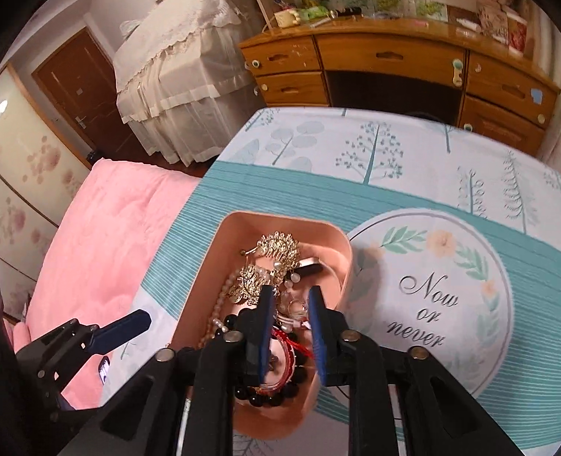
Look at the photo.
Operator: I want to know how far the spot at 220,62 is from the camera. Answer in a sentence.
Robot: From where the picture was taken, the spot at 220,62 is about 31.3 inches away.
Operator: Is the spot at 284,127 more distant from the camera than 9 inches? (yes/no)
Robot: Yes
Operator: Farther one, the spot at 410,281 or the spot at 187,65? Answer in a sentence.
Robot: Seen from the camera, of the spot at 410,281 and the spot at 187,65 the further one is the spot at 187,65.
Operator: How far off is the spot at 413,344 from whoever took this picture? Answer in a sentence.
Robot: The camera is separated from the spot at 413,344 by 5.7 inches.
